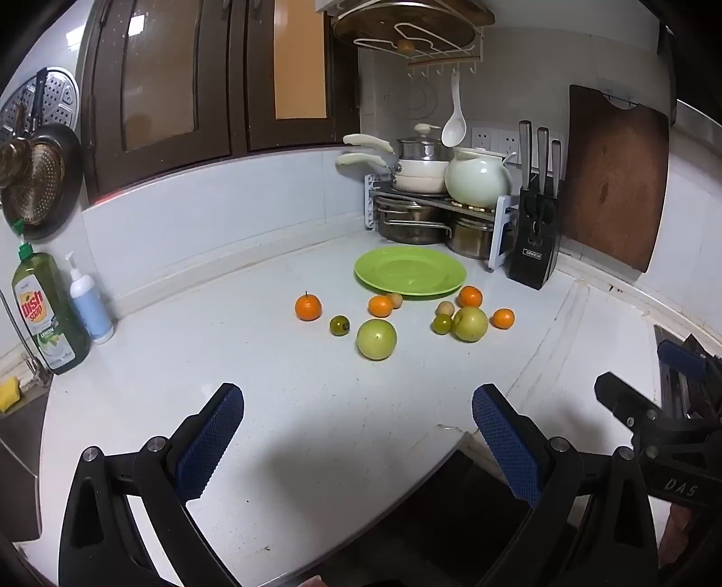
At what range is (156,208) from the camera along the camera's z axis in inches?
16.95

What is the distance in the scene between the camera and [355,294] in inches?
19.31

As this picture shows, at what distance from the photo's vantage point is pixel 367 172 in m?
0.740

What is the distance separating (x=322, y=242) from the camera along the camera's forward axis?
0.723 metres

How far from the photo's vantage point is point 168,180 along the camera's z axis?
423mm

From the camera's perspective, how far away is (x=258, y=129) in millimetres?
549

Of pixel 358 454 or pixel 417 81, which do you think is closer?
pixel 358 454

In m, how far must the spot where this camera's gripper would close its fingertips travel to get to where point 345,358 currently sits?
0.227

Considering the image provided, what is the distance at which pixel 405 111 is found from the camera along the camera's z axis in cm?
64.6

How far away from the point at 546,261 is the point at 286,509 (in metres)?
0.583

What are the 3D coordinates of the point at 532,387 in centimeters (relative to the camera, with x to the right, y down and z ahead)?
(21.9, 10.1, 28.8)

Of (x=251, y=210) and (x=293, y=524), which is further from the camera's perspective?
(x=251, y=210)

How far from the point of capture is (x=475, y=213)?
51.9cm

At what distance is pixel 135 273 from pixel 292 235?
39.1 centimetres

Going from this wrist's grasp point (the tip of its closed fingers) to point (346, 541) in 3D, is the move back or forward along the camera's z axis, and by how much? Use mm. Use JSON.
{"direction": "forward", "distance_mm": 35}

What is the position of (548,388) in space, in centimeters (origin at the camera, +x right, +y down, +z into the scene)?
(24.4, 10.4, 28.3)

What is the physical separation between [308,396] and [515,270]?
0.481 meters

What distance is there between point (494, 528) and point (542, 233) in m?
0.499

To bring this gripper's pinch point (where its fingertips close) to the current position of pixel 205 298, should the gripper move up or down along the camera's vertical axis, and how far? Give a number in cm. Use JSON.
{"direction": "up", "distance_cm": 5.1}

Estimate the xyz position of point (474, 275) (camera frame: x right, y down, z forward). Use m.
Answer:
(0.248, -0.067, 0.549)

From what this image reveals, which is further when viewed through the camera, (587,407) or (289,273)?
(289,273)

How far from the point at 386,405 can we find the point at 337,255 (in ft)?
1.403

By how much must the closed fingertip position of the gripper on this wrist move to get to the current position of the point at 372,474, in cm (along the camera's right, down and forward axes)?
(1.3, 11.7, 8.8)

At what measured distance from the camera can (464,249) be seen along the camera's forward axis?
62.5 cm

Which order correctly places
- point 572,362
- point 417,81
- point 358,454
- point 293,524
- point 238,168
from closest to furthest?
point 293,524
point 358,454
point 572,362
point 238,168
point 417,81

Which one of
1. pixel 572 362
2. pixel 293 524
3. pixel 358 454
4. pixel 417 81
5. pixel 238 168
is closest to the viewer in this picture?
pixel 293 524

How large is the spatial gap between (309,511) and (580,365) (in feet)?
1.309
